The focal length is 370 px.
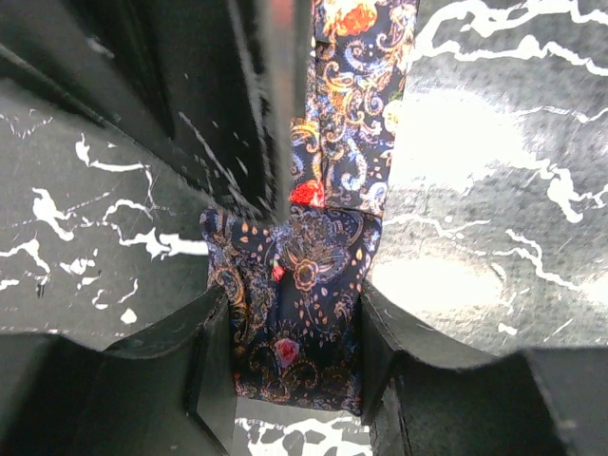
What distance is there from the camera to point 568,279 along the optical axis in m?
0.157

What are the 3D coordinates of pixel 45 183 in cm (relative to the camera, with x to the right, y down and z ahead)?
(-10.6, -1.9, 14.9)

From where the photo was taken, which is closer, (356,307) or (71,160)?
(356,307)

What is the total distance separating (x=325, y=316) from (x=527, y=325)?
0.104 metres

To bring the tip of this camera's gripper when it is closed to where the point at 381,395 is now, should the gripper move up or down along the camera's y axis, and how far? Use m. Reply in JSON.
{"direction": "down", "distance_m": 0.017}

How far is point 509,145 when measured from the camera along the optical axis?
0.145 metres

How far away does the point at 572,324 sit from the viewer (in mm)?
161

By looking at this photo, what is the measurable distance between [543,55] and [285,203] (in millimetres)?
122

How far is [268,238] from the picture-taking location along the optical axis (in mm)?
123

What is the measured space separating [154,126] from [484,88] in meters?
0.125

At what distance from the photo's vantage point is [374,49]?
4.99 inches

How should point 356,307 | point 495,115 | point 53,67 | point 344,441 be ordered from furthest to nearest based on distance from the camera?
1. point 344,441
2. point 495,115
3. point 356,307
4. point 53,67

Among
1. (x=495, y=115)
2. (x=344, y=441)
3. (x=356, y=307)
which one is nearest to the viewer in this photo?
(x=356, y=307)

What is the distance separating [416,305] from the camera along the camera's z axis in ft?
0.524

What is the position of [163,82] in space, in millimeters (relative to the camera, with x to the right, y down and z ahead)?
(-23, -24, 60)

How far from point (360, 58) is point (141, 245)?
4.44 inches

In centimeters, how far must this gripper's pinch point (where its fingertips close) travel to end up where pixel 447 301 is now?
6.5

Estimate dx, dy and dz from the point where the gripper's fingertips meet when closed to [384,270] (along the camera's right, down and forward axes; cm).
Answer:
(3.5, -0.3, 0.7)

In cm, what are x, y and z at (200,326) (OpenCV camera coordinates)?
(-2.4, 2.2, 8.6)

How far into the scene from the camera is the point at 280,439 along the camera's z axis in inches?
6.89

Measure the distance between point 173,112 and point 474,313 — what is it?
0.482 ft

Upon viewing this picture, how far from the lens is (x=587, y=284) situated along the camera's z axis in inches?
6.19

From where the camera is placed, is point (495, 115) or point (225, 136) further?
point (495, 115)

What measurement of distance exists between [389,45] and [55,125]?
130 mm

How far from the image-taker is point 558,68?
138 mm

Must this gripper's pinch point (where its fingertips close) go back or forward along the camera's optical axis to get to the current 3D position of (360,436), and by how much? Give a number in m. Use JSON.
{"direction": "forward", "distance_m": 0.025}
